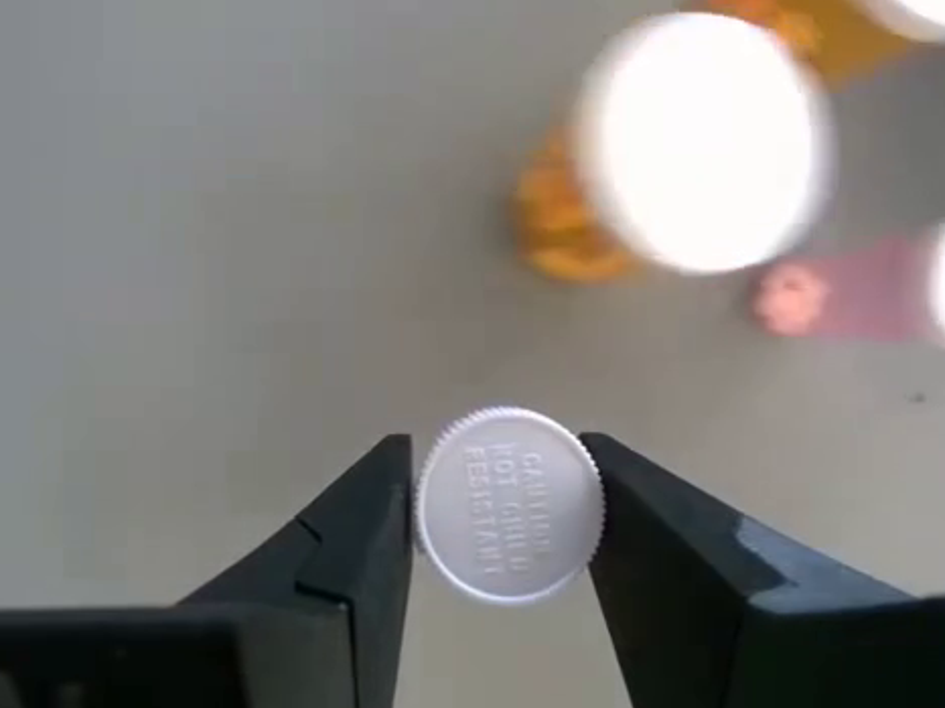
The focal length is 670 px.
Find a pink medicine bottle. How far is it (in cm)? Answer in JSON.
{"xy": [889, 291], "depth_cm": 14.2}
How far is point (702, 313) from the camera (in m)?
0.190
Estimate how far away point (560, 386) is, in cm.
18.1
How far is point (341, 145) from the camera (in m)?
0.170
